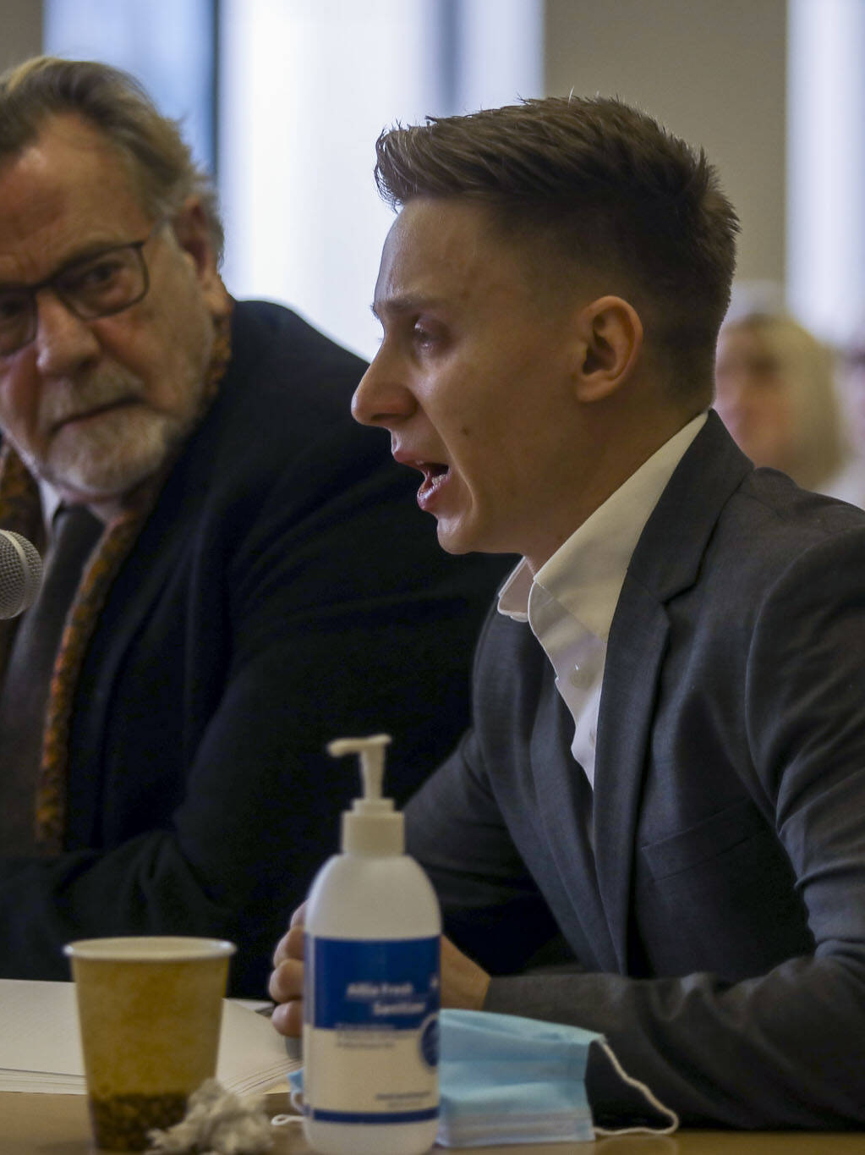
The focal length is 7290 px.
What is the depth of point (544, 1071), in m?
3.758
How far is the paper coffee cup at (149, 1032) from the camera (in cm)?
372.1
